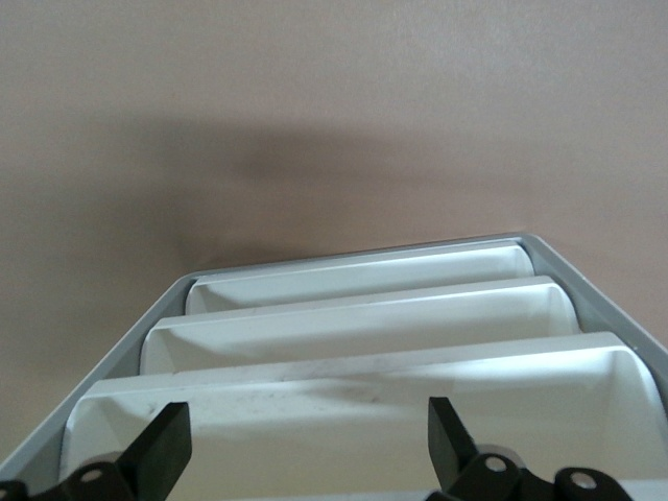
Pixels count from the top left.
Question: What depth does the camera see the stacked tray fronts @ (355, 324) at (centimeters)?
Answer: 24.7

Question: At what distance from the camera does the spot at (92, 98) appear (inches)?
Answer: 11.2

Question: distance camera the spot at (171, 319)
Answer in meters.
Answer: 0.265

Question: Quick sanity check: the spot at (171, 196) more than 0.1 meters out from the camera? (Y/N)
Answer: Y.

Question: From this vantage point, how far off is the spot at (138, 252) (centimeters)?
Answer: 33.3

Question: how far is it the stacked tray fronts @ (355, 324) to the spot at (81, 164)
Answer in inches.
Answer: 9.4

